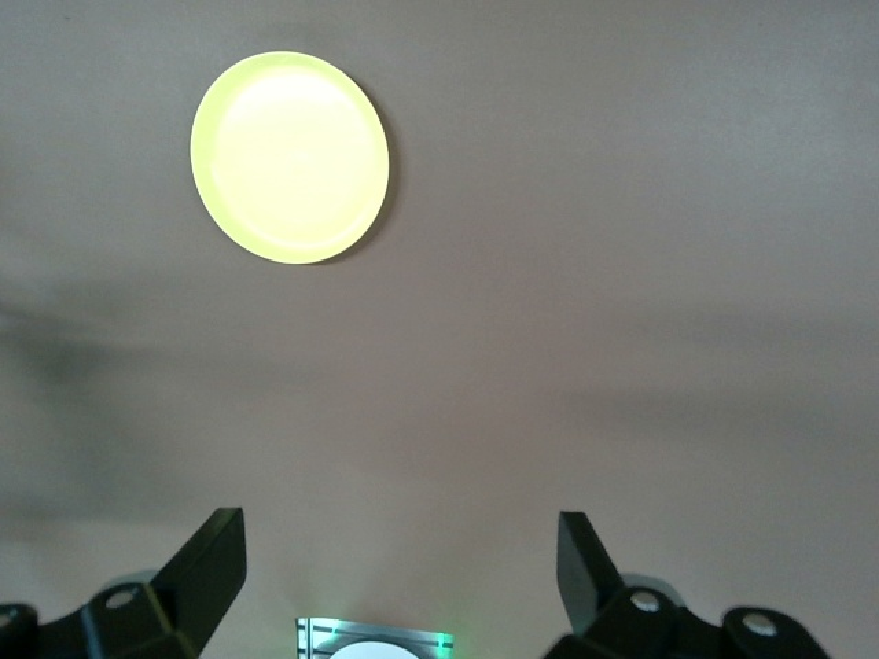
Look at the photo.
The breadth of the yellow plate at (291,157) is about 186 millimeters.
